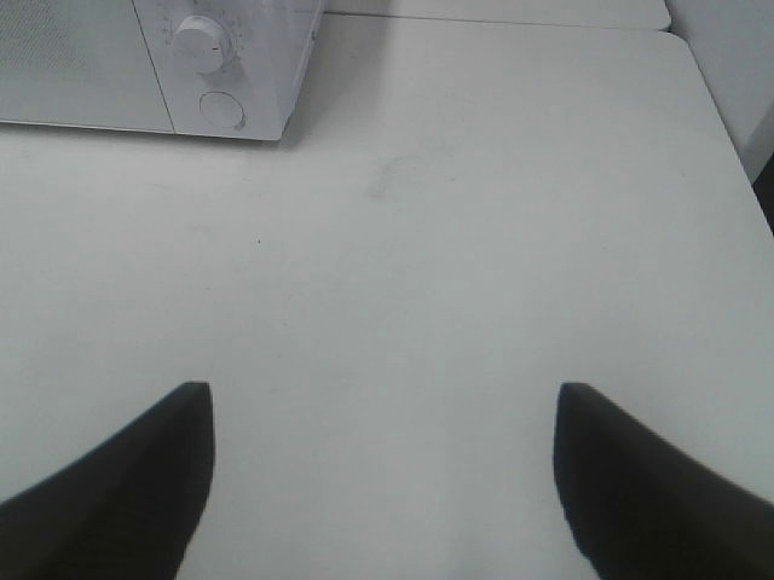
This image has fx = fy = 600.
Horizontally, the round button at (202, 48) is offset from the gripper to the left.
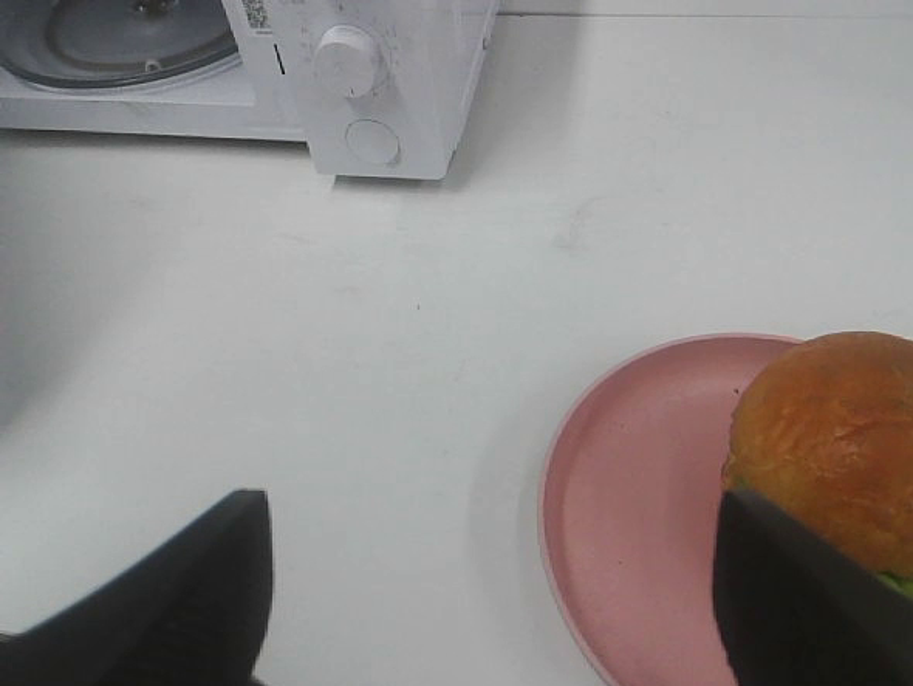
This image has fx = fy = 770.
Horizontally, the round button at (348, 62) is offset from the gripper to the left.
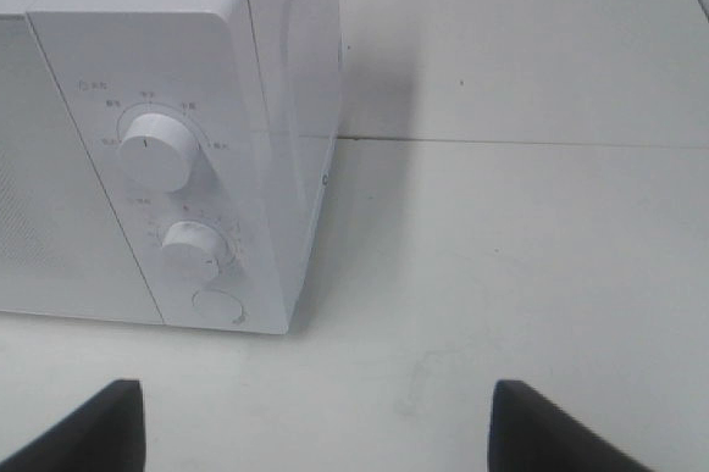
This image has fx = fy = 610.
Horizontally, the round button at (160, 149) is offset from the gripper to the left.
